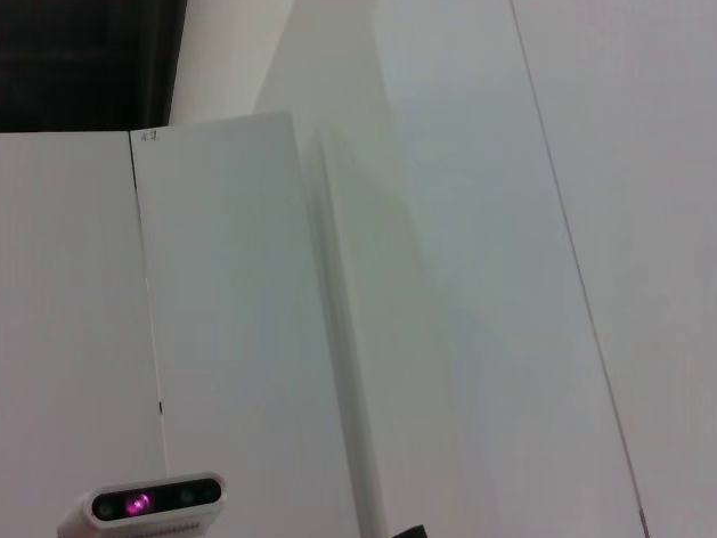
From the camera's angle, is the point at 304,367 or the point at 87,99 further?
the point at 87,99

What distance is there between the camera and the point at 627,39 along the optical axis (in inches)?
25.59

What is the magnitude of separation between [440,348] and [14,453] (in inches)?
33.06

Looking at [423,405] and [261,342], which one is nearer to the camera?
[423,405]

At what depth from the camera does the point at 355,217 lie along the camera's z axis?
1.36 meters

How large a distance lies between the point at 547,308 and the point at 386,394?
1.788ft

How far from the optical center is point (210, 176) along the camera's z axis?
1.50m

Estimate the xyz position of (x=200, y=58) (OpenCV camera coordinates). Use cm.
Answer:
(-62.1, -82.6, 273.5)

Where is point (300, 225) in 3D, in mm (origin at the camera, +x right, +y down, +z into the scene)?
(-125, -95, 1483)

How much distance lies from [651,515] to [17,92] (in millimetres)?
3800

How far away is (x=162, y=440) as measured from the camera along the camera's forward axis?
1.37 meters

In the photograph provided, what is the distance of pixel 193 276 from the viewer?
1.45 meters

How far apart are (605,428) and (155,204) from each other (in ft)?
3.50

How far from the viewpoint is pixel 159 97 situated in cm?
329.6

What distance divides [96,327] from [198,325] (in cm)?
19.9

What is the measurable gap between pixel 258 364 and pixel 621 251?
2.925 ft

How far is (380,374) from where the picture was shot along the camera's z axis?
130.4 cm

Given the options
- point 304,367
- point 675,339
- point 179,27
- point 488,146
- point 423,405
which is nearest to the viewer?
point 675,339

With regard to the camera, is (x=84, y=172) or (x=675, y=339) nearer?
(x=675, y=339)

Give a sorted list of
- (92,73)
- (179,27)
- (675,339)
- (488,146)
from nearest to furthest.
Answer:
(675,339), (488,146), (179,27), (92,73)

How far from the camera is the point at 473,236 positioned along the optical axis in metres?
0.94

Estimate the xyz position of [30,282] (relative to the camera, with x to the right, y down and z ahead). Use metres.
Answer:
(-0.649, 0.026, 1.384)

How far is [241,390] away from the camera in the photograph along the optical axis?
1.40 metres
